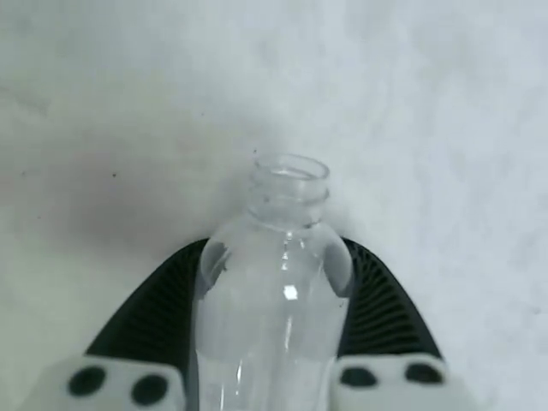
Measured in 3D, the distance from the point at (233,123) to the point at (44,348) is 12.4 cm.
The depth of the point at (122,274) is 14.7 cm.
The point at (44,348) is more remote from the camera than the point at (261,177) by 2.8 cm.
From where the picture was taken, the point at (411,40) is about 12.0 cm away.
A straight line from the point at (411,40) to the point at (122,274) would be 13.0 cm long.
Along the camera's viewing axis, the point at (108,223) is 14.1 cm out.
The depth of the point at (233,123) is 12.8 cm.
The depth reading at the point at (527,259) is 14.5 cm.
